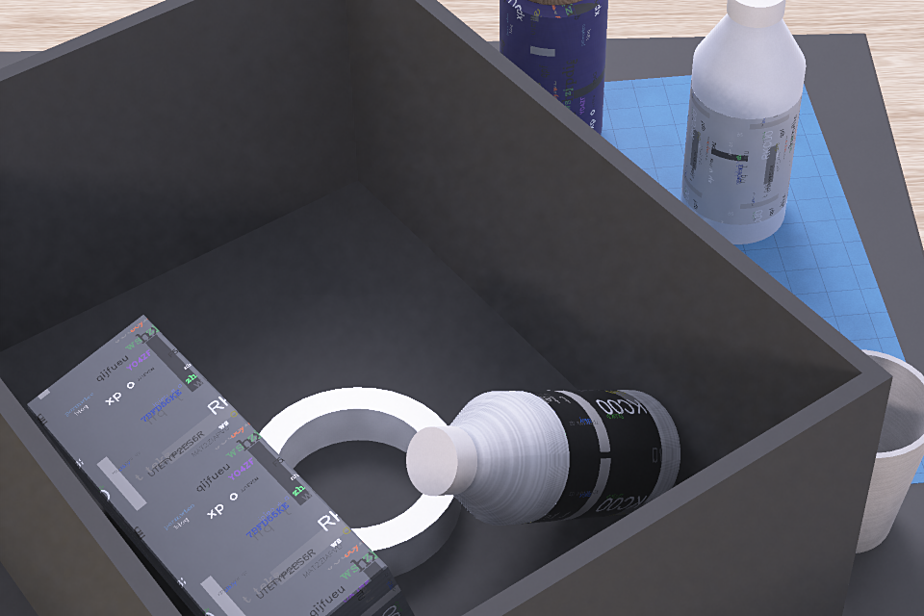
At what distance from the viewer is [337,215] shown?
1.104 metres

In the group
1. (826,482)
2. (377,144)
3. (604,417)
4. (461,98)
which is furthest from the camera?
(377,144)

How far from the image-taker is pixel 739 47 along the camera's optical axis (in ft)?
3.302

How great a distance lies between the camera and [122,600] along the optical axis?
73.8 centimetres

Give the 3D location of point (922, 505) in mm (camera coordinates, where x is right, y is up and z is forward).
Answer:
(227, -97, 955)

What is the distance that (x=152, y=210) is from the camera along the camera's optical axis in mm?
1039

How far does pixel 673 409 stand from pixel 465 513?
114 millimetres

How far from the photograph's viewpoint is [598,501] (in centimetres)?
88.9

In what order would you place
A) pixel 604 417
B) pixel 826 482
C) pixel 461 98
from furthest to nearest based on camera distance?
pixel 461 98, pixel 604 417, pixel 826 482

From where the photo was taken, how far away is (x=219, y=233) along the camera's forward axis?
1081mm

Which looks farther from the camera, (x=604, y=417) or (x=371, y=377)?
(x=371, y=377)

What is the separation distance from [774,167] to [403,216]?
20.8 cm

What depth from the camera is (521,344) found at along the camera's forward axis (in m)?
1.031

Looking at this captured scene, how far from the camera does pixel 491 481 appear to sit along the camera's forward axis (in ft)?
2.771

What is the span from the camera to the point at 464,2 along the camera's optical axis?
2.329 m

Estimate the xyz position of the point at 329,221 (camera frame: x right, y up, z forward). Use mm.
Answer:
(-75, 49, 1100)

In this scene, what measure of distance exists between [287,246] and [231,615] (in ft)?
1.093

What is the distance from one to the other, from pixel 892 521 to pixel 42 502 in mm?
403

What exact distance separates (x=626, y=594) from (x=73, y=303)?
0.414 metres

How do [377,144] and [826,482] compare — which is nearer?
[826,482]

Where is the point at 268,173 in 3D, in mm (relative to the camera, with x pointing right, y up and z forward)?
(-108, 74, 1076)

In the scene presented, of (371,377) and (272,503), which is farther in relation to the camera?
(371,377)

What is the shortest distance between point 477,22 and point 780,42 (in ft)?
4.317
